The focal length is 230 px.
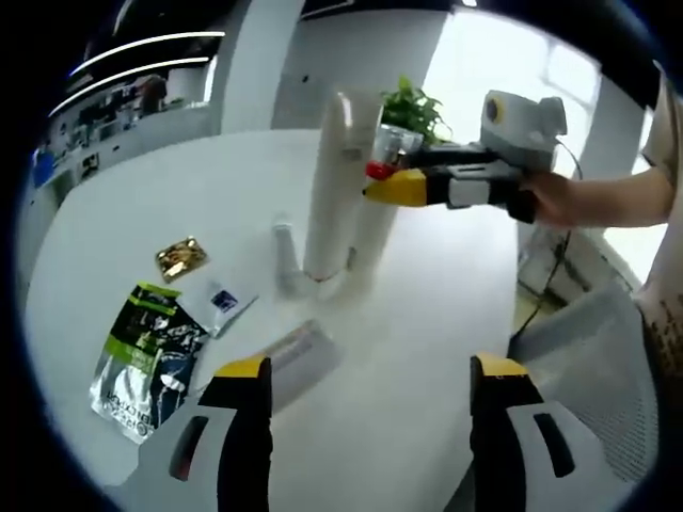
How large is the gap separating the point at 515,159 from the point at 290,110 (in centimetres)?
334.6

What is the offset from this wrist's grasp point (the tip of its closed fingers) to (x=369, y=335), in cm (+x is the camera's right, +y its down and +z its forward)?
(0.9, 1.7, 8.0)

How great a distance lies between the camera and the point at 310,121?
2542 millimetres

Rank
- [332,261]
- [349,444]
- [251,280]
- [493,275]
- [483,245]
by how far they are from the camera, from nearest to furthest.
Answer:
[349,444], [332,261], [251,280], [493,275], [483,245]

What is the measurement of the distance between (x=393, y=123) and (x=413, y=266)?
0.751m

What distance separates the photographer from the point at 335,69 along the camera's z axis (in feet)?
6.639

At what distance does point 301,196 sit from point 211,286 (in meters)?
0.247

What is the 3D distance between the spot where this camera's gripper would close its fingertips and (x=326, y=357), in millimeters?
48

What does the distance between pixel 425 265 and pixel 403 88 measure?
0.912m

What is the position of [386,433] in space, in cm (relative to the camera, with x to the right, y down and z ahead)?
(1.8, 12.8, 13.4)

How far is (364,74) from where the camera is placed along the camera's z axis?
1.938 metres

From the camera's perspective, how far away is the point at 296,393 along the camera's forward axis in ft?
0.471

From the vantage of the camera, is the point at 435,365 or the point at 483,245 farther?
the point at 483,245

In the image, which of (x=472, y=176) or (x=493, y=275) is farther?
(x=493, y=275)

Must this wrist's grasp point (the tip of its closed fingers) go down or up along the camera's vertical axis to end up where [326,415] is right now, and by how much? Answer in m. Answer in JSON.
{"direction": "down", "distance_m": 0.061}

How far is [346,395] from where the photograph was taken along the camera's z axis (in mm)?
153

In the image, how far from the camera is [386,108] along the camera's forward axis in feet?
2.632

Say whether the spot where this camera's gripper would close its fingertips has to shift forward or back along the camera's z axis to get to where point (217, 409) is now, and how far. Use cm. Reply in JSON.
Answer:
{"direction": "back", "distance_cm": 7.0}

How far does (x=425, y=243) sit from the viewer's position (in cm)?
36.2

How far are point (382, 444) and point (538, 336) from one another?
220 mm

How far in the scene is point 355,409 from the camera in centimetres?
14.6

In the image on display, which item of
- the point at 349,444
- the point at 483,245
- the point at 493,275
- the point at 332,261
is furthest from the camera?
the point at 483,245

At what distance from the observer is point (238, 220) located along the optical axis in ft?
0.956

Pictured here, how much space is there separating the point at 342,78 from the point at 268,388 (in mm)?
3032

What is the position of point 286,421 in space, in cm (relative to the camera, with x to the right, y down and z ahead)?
(-5.4, 11.2, 12.5)

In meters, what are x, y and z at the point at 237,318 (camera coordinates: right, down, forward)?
(-0.113, 0.050, 0.178)

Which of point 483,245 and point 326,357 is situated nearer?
point 326,357
